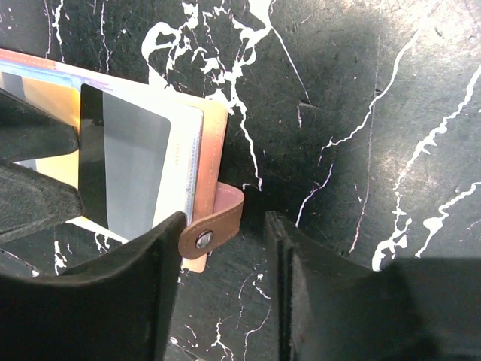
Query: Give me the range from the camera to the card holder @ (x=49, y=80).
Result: Looking through the camera, the card holder @ (x=49, y=80) is about 15.8 cm away.
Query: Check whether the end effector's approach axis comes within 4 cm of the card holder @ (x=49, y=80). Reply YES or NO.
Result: NO
